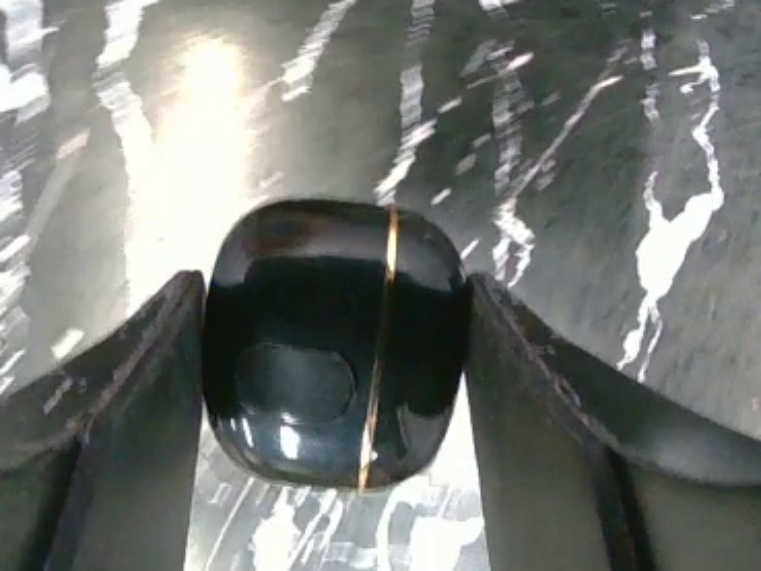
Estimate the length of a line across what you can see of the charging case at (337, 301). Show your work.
Real span ≈ 4.7 cm
Edge pixels: (325, 486), (345, 202)
Span in the image = √((345 - 325)² + (486 - 202)²) = 285 px
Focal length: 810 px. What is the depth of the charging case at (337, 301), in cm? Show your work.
Depth = focal length × real span / span in the image = 810 × 4.7 / 285 = 13.4 cm
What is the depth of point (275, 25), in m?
0.202
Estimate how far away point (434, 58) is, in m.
0.197
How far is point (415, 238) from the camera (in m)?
0.132
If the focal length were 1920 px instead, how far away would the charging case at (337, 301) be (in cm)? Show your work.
Depth = focal length × real span / span in the image = 1920 × 4.7 / 285 = 31.7 cm
